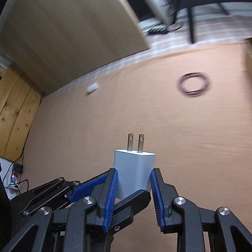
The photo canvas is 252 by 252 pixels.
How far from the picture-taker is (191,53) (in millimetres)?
243

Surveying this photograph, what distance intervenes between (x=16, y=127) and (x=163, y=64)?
2.240ft

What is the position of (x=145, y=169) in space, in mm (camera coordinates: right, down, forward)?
(16, 36, 117)

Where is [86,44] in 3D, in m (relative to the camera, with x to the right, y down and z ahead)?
(-0.113, -0.229, 0.357)

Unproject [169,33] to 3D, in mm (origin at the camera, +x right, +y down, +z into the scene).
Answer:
(110, -245, 317)

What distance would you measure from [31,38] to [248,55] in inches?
22.88

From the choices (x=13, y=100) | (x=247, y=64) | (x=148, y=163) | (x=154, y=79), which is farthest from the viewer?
(x=13, y=100)

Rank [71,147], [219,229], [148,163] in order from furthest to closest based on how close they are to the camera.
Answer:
[71,147] → [148,163] → [219,229]

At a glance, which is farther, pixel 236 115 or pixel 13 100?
pixel 13 100

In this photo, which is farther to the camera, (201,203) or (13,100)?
(13,100)

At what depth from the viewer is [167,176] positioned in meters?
0.180

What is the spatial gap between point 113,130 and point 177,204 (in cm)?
20.7

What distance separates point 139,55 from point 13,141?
0.651 meters

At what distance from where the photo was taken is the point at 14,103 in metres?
0.566

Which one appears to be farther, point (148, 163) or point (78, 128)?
point (78, 128)

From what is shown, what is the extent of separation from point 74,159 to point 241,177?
11.87 inches

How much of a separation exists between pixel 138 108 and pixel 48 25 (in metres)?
0.368

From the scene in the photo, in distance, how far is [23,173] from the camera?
1.489ft

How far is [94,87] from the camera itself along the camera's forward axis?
368mm

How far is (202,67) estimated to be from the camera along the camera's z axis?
217mm

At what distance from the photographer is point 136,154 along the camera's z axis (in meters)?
0.122

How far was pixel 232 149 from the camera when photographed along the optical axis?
5.69 inches

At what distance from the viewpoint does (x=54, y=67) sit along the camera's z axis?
0.454m
